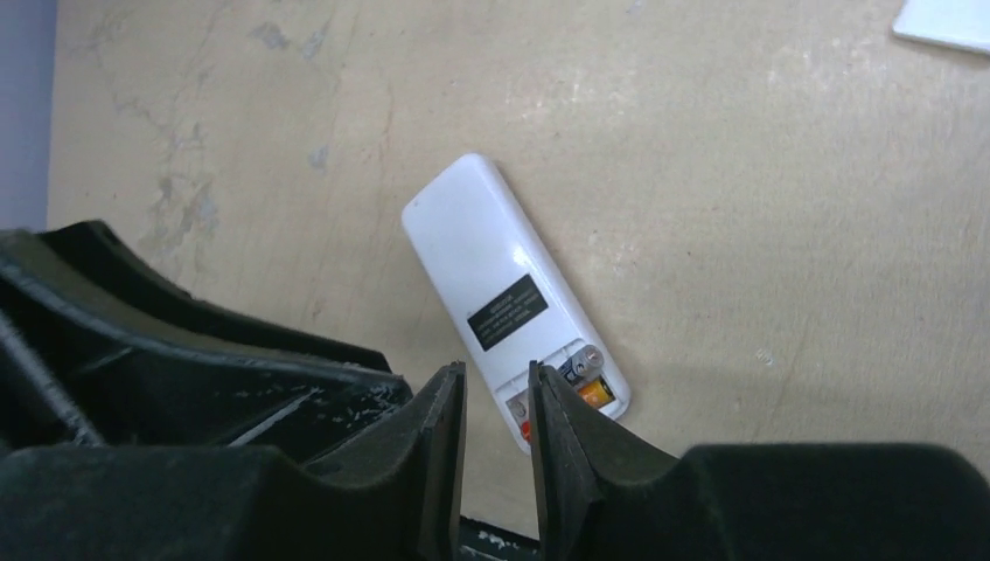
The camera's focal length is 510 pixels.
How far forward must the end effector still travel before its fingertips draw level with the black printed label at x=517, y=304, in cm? It's 6.1 centimetres.
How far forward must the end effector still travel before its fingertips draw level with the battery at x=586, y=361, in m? 0.037 metres along the approach axis.
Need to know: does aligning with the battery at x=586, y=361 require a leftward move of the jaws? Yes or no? no
